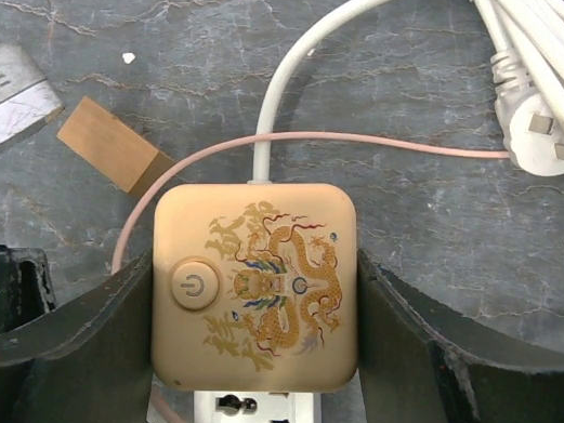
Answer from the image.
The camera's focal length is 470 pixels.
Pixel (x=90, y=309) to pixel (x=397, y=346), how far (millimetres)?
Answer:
around 64 millimetres
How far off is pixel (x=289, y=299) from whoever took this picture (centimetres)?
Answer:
around 11.9 centimetres
